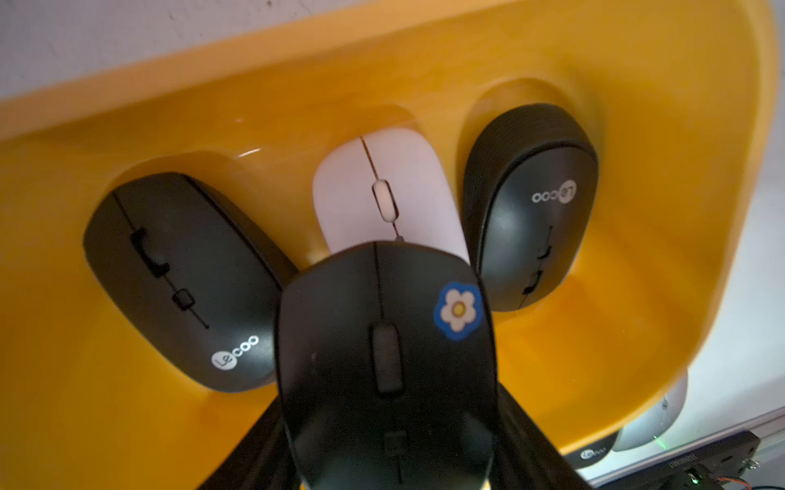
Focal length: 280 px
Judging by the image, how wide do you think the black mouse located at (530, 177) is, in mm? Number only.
58
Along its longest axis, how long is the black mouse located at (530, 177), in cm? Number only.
9.3
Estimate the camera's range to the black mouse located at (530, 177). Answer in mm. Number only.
113
